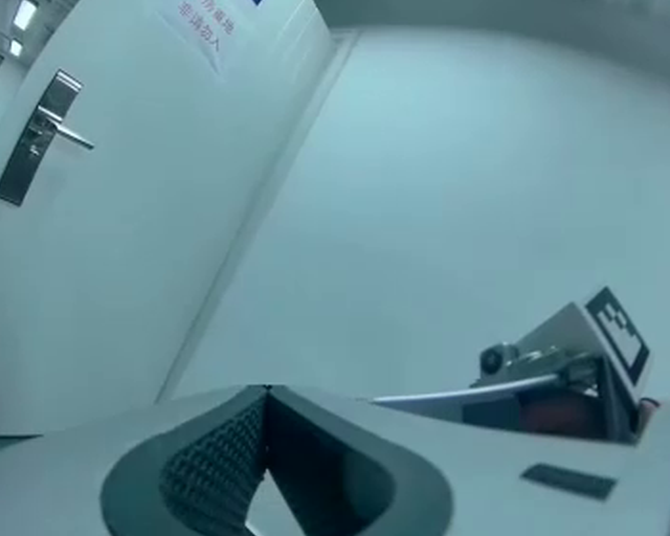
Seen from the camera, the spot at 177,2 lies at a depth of 0.513 metres.
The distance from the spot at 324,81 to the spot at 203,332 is 1.222 metres.
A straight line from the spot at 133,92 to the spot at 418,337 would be 1.084 metres long.
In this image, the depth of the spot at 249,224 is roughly 1.123 metres.
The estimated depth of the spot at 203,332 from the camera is 1.091 metres.
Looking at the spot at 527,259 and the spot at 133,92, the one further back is the spot at 527,259.
